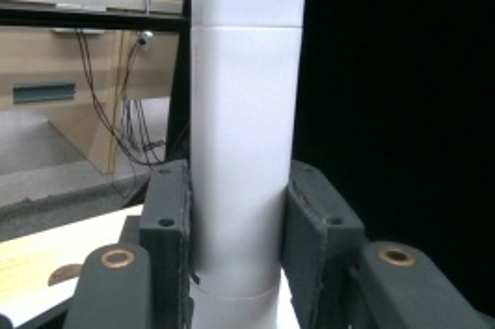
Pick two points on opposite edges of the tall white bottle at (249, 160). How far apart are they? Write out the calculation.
Actual size ≈ 2.1 cm
Endpoints: (191, 158), (288, 162)
Size in pixels = √((288 − 191)² + (162 − 158)²) = 97 px
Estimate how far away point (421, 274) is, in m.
0.065
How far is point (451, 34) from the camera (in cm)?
84.8
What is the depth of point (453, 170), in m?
0.895
